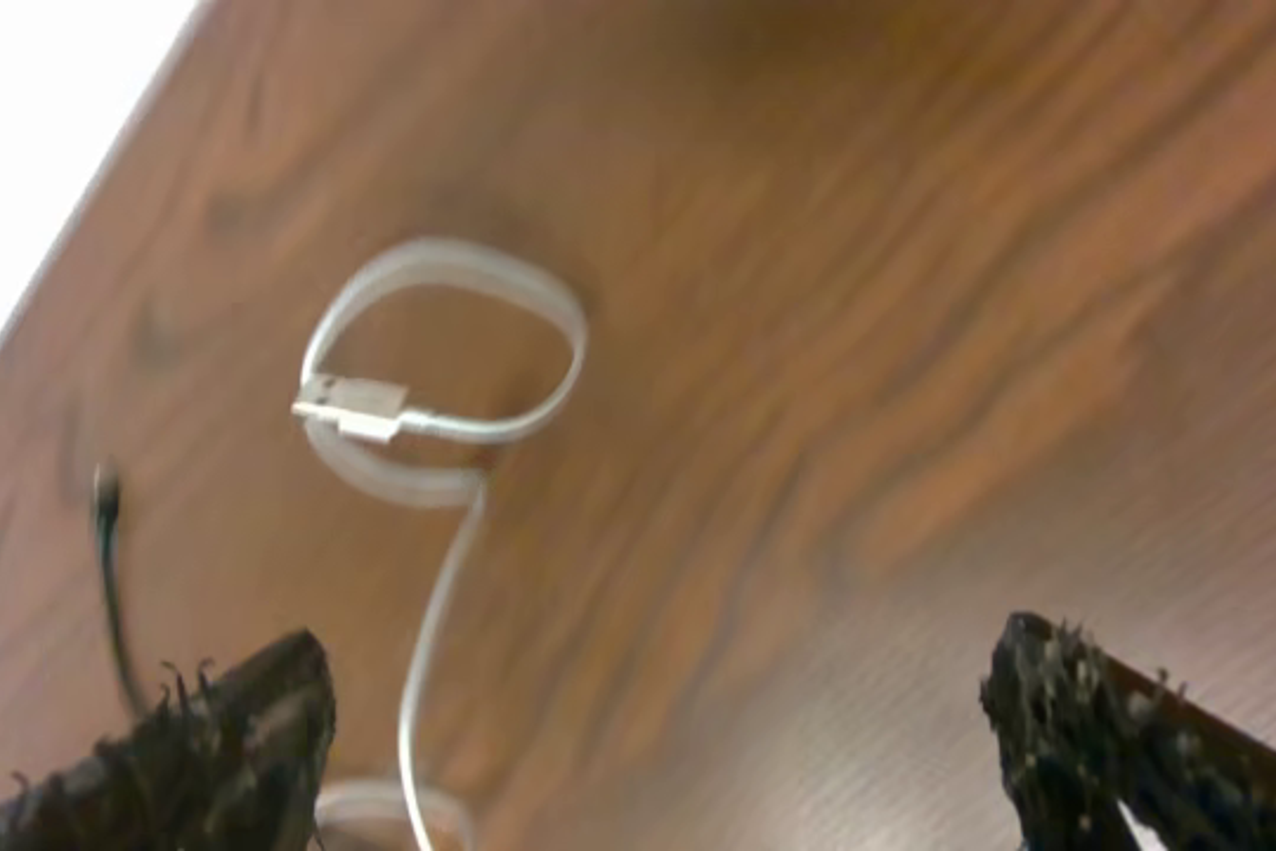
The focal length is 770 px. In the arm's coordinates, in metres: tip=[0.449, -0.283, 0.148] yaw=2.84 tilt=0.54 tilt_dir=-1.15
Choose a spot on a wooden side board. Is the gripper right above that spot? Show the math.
Wooden side board: at (974, 244)
Spot straight below the gripper: (825, 519)
Error right in the picture ≈ 0.042 m
Error up in the picture ≈ 0.082 m
Picture right, in the arm's axes = (cos(yaw), sin(yaw)) = (cos(2.84), sin(2.84)) = (-0.955, 0.297)
Picture up, in the arm's axes = (-sin(yaw), cos(yaw)) = (-0.297, -0.955)
Move = error right · picture right + error up · picture up = 0.042 · (-0.955, 0.297) + 0.082 · (-0.297, -0.955) = (-0.064, -0.066) m
Target = tip + move = (0.449, -0.283) + (-0.064, -0.066) = (0.385, -0.349) m
Distance to move = √((-0.064)² + (-0.066)²) = 0.092 m
Lined up (within 0.02 m)? 0.092 ≥ 0.02, so no
